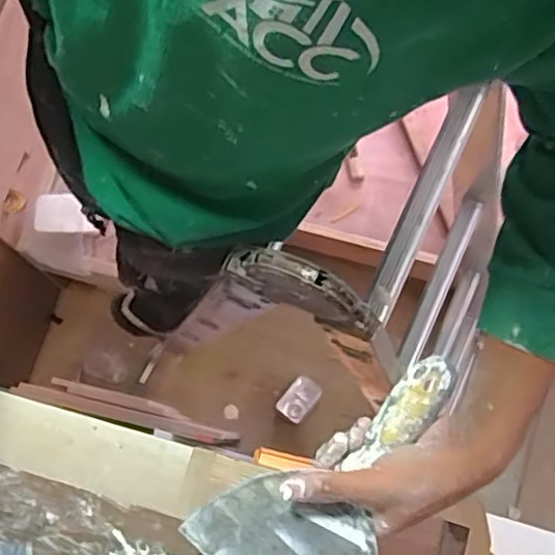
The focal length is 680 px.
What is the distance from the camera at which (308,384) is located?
2.29 m

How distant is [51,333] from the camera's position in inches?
101.37

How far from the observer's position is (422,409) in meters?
0.47

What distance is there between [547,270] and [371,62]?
8.11 inches

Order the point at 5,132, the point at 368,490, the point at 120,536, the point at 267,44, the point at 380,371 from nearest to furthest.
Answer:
the point at 267,44 < the point at 368,490 < the point at 120,536 < the point at 380,371 < the point at 5,132

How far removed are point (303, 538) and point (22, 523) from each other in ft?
0.78

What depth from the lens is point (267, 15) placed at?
284 mm

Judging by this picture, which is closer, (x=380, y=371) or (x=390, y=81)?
(x=390, y=81)

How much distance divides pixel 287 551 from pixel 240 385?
204.0cm

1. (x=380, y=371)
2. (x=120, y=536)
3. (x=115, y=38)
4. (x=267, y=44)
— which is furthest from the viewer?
(x=380, y=371)

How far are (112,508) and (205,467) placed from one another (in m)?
0.08

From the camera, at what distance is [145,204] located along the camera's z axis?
0.57 meters

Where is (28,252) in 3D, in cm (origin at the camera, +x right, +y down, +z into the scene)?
(-81.6, -7.8, 221.3)

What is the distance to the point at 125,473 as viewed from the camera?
0.57 m

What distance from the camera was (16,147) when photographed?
6.686ft

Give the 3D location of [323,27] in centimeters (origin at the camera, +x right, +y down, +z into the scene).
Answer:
(1.8, -10.0, 28.0)

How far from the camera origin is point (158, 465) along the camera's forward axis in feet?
1.87

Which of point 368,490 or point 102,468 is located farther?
point 102,468

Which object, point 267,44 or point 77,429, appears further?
point 77,429

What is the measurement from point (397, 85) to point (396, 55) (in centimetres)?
3.2

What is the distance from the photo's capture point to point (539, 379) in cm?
43.9

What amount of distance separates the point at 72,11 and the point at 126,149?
0.17m

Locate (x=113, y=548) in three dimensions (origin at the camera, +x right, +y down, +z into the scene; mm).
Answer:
(-132, 218, 531)
